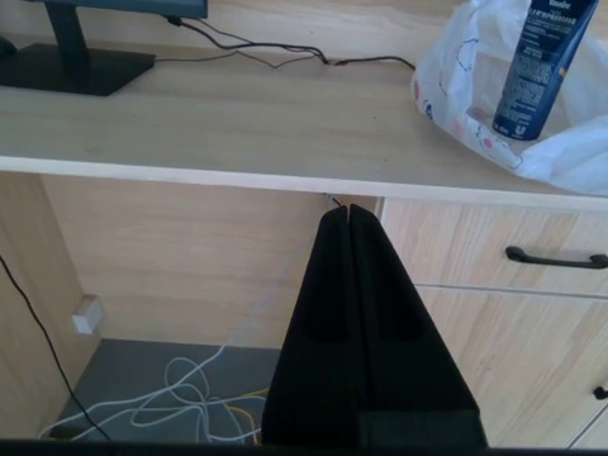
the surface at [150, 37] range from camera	0.819 m
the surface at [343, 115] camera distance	0.602 m
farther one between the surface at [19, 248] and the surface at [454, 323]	The surface at [19, 248]
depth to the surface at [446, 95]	0.491 m
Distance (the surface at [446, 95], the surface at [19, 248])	0.973 m
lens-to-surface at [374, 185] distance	0.452 m
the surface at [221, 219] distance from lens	1.083 m
